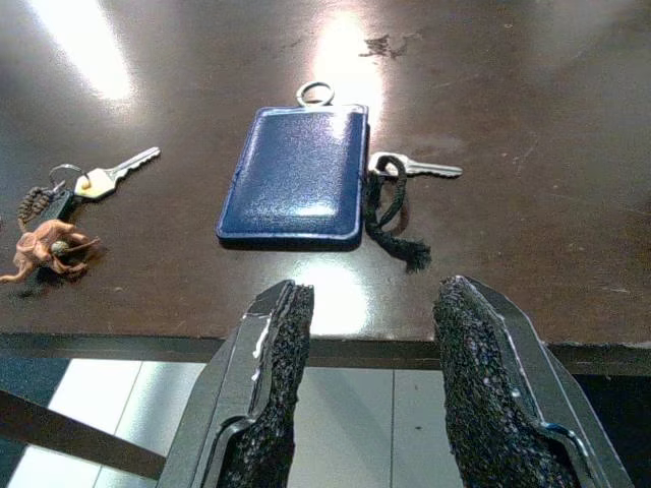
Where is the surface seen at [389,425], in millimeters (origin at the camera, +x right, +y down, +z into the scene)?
(106, 349, 798)

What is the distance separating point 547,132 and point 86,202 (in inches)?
10.33

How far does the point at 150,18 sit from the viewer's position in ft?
1.264

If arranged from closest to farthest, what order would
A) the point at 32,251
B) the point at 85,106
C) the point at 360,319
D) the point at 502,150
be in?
the point at 360,319
the point at 32,251
the point at 502,150
the point at 85,106

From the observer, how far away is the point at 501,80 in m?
0.268

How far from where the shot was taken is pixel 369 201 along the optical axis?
20.9 centimetres

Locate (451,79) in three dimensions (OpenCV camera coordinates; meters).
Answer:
(0.078, -0.110, 0.274)

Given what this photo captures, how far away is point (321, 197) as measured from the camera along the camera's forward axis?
20.6 cm

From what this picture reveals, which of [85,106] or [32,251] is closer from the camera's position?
[32,251]

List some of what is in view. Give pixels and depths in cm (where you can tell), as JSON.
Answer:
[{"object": "silver key", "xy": [412, 167], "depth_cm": 22.5}, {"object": "small orange charm", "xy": [47, 250], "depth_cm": 19.6}, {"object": "frayed black cord", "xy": [394, 244]}, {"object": "blue card holder", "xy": [298, 187], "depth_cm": 21.1}]

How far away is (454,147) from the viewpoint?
232 mm

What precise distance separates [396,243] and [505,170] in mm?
76

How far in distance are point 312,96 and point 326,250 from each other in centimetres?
12.9

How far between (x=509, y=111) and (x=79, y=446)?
2.299ft

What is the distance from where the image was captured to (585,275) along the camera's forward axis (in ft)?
0.577

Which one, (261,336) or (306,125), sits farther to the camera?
(306,125)

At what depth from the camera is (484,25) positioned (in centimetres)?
31.6

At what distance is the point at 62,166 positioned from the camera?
227mm
